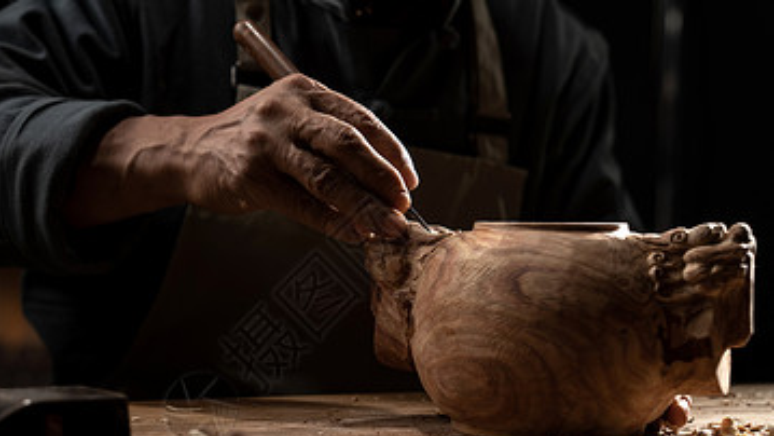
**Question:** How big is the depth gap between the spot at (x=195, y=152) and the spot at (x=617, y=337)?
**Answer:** 19.9 cm.

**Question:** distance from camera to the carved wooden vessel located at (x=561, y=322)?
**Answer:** 88.0 cm.

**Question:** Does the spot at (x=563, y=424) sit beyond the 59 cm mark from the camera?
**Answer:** Yes.

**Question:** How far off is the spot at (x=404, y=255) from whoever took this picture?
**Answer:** 97.6 cm.

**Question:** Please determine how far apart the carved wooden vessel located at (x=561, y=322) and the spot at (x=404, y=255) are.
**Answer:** 13.3 cm.

